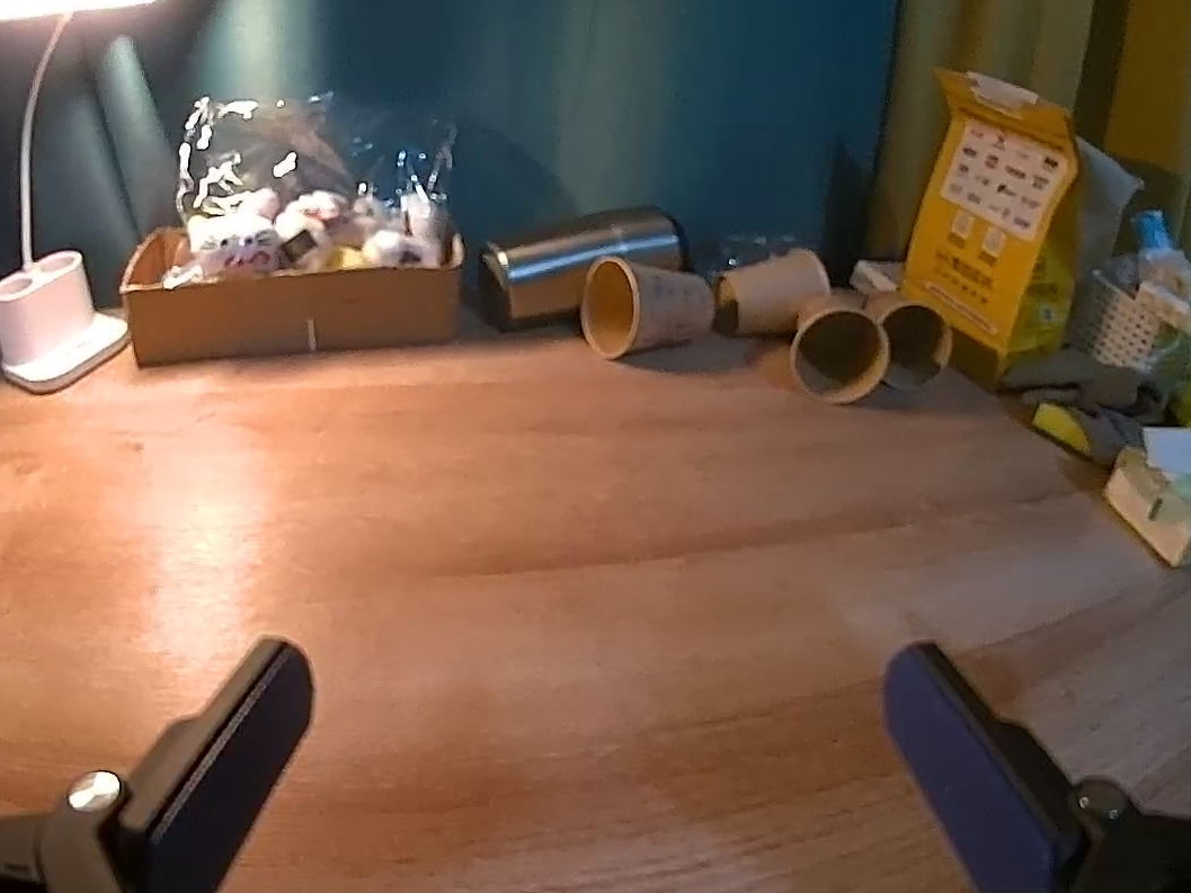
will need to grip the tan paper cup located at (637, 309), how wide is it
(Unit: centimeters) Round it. Around 6 centimeters across.
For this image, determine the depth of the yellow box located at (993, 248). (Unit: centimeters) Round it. The yellow box located at (993, 248) sits about 50 centimeters away.
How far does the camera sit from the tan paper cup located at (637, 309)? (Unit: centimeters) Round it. That's 48 centimeters.
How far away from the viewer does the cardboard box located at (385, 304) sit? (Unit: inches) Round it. Looks like 19 inches.
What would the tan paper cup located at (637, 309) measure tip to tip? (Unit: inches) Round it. Somewhere around 4 inches.
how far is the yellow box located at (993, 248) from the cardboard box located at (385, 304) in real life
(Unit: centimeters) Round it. I'd say 49 centimeters.
